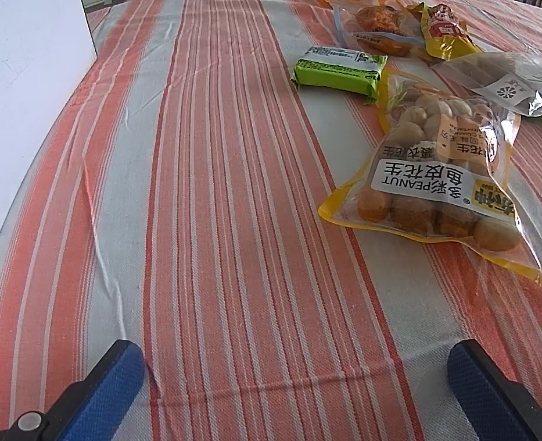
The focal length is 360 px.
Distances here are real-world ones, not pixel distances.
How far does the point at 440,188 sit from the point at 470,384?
0.236 feet

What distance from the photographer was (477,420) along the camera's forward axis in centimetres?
7.6

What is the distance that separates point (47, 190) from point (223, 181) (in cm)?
10.0

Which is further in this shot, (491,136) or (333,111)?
(333,111)

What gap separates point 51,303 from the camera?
125mm

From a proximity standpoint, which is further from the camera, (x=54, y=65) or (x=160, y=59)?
(x=160, y=59)

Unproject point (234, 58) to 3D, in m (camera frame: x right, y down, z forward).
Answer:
(-0.028, -0.120, 0.245)

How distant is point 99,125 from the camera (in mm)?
201

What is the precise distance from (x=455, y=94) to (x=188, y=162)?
0.18 m

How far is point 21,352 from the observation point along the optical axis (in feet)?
0.36

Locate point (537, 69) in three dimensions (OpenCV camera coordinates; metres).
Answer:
(0.184, -0.110, 0.183)

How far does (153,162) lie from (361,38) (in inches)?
7.08

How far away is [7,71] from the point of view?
150 millimetres

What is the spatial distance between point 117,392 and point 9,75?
0.18 metres

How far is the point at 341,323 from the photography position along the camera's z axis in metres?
0.12

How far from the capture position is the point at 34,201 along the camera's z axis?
0.16 meters

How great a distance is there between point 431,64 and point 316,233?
0.19m

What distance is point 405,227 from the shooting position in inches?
4.94

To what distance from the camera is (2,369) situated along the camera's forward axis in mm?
106

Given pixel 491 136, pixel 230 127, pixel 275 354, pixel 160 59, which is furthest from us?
pixel 160 59

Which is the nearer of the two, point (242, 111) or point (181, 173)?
point (181, 173)

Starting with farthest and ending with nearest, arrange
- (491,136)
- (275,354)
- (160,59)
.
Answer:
(160,59), (491,136), (275,354)

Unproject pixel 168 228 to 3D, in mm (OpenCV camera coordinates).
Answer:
(-43, 3, 146)
